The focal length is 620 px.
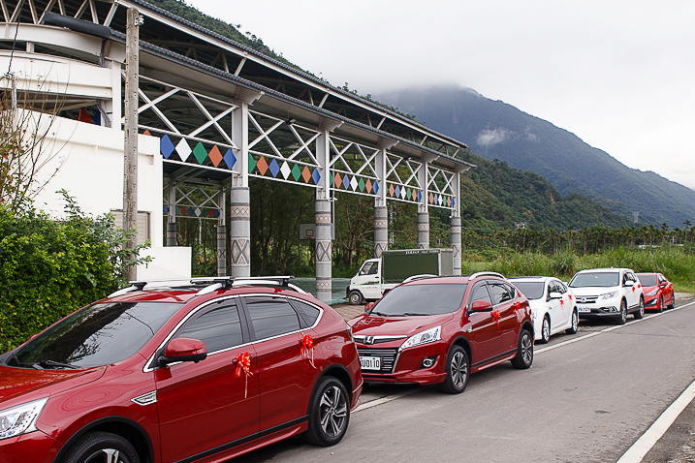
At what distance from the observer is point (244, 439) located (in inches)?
203

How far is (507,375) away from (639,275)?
55.6ft

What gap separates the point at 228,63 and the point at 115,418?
16.1 meters

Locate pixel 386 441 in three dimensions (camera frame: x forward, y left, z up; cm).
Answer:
(636, -39, -216)

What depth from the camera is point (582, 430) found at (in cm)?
684

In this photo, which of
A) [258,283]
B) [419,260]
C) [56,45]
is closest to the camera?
[258,283]

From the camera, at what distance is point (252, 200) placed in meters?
34.9

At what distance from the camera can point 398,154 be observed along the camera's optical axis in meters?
29.3

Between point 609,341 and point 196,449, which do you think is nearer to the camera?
point 196,449

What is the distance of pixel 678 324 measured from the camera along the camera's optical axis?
18.6 meters

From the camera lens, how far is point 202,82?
652 inches

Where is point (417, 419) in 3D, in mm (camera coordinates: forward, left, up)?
(7303, -814, -2216)

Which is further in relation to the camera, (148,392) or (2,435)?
(148,392)

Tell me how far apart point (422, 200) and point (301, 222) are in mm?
8679

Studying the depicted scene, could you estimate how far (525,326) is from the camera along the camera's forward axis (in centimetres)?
1122

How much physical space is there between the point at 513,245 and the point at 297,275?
4581 centimetres

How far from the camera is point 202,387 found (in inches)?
188

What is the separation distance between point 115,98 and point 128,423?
11229 millimetres

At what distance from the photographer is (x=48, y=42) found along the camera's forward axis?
46.2 feet

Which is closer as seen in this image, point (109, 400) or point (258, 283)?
point (109, 400)

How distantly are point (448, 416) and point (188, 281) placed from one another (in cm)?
358

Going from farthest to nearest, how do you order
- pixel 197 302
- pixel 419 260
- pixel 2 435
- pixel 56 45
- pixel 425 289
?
pixel 419 260 → pixel 56 45 → pixel 425 289 → pixel 197 302 → pixel 2 435

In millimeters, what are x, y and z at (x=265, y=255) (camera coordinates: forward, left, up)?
(37086, 4963, -1428)
